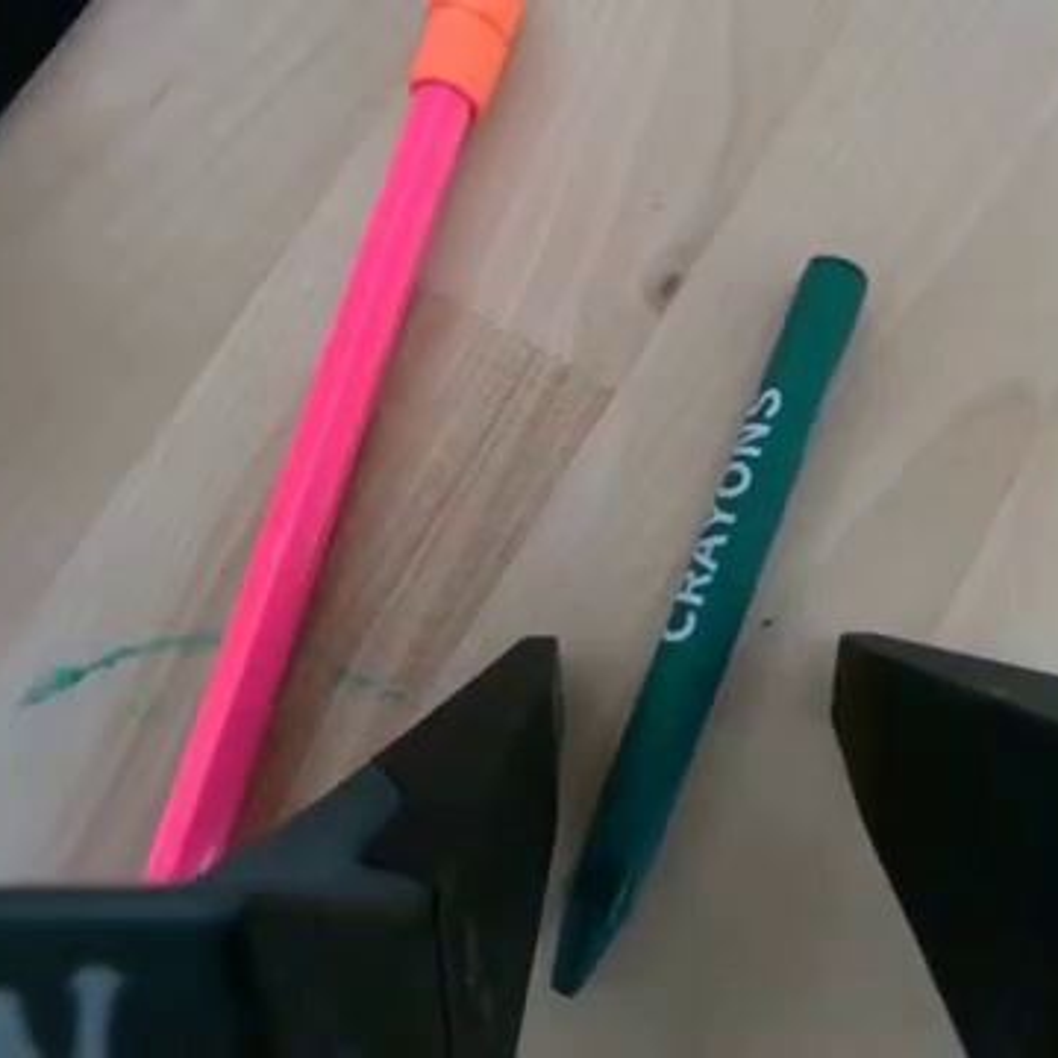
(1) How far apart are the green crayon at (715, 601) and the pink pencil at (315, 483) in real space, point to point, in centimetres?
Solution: 4.5 cm
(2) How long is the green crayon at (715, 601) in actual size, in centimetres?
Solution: 8.3 cm
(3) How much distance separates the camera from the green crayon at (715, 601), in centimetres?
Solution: 9.9 cm
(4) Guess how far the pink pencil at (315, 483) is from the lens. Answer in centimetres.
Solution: 10.3 cm
